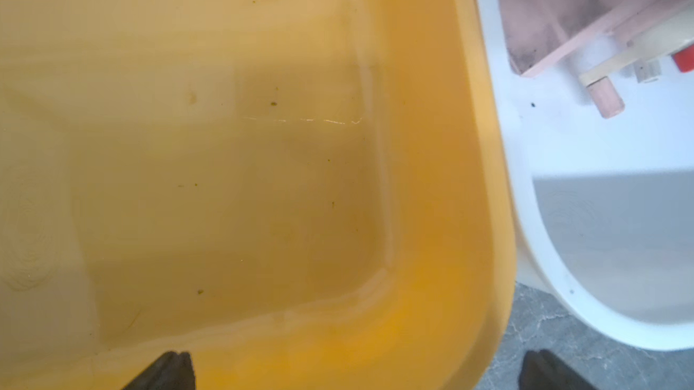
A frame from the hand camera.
Do you need to move left to be aligned with the white storage box at [691, 209]? True or false? False
Lateral shift needed to align the end effector with the yellow tub at [176, 145], in m? Roughly is fine. Leave out the unit. Count right as positive. -0.08
How much reach is still needed along the approach axis to get level with the yellow tub at [176, 145], in m? Roughly is fine. Leave out the unit. 0.09
find the forward offset of the white storage box at [691, 209] from the fingertips along the approach axis
(Unit: m) Roughly is fine. Leave out the unit. 0.11
